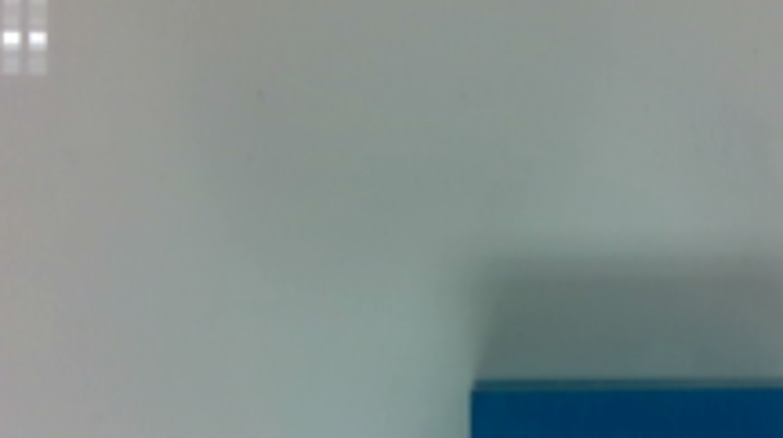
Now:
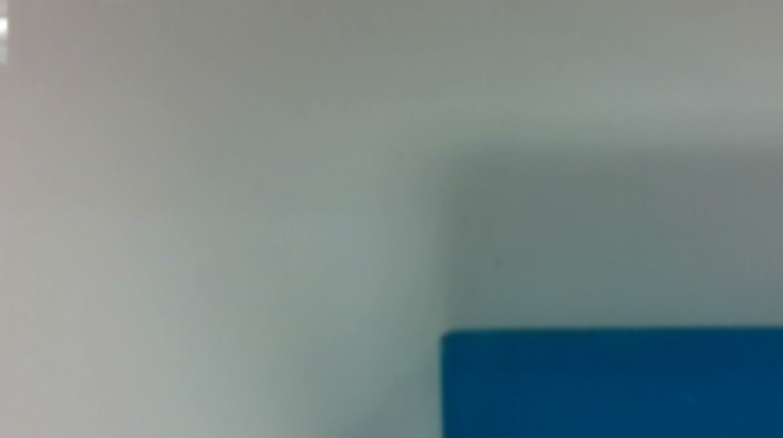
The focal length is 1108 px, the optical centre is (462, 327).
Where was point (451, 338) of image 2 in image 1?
[476, 394]
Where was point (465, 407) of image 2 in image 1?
[485, 437]
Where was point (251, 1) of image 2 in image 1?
[343, 162]
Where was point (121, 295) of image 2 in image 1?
[256, 357]
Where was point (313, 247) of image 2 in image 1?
[383, 326]
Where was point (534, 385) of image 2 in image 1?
[528, 424]
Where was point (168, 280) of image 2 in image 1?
[287, 347]
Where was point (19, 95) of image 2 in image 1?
[190, 225]
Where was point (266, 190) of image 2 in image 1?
[352, 287]
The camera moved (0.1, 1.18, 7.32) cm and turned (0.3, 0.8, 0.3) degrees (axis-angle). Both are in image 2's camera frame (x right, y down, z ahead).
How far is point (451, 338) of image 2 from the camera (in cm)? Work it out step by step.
Match in image 1: (476, 394)
Lens distortion: small
With the camera's turn undone = (476, 394) rotated by (-0.3, -0.8, -0.3) degrees = (461, 400)
Shift in y = 400 - 338 = 62 px
Pixels from centre = 400 - 327 = 73 px
Depth = (focal length × move down - pixels from centre × move ahead) / shift = (1108 × 1.18 - 73 × 7.32) / 62 = (1307.44 - 534.36) / 62 = 773.08 / 62 = 12.5 cm
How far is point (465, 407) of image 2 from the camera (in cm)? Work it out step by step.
Match in image 1: (485, 437)
Lens distortion: small
With the camera's turn undone = (485, 437) rotated by (-0.3, -0.8, -0.3) degrees = (470, 443)
Shift in y = 443 - 407 = 36 px
Pixels from centre = 443 - 327 = 116 px
Depth = (focal length × move down - pixels from centre × move ahead) / shift = (1108 × 1.18 - 116 × 7.32) / 36 = (1307.44 - 849.12) / 36 = 458.32 / 36 = 12.7 cm
